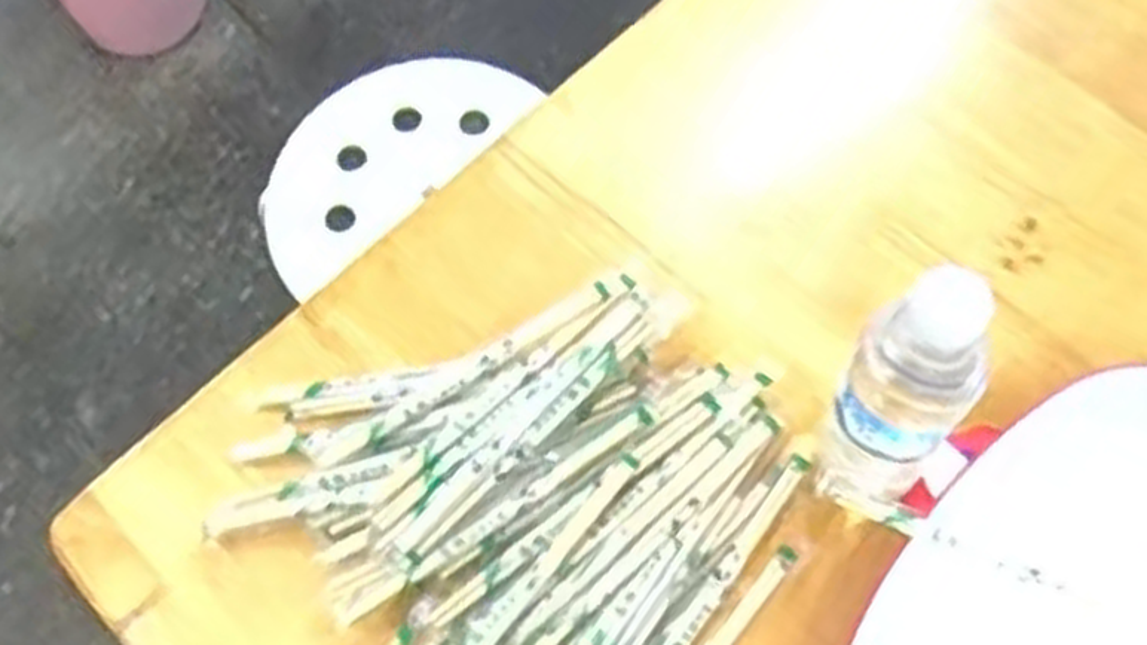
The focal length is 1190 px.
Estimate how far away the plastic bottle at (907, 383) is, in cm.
59.7
